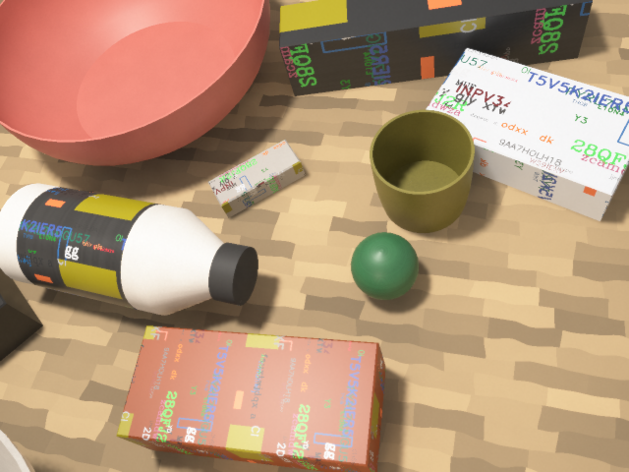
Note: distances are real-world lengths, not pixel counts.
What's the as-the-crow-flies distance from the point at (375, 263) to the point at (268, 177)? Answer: 93 mm
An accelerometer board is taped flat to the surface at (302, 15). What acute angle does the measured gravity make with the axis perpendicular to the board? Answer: 0 degrees
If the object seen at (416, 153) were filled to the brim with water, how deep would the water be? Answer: 40 mm
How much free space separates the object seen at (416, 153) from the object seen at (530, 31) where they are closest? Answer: 60 mm
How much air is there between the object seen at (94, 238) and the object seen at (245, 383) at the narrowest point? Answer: 11 mm
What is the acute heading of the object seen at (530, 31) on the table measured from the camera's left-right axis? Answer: 0 degrees
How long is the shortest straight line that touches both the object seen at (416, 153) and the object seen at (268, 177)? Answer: 46 mm
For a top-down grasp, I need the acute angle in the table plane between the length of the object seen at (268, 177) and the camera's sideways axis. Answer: 28 degrees
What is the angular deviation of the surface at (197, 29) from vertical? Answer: 89 degrees
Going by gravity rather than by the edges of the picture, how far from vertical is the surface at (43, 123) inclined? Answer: 47 degrees
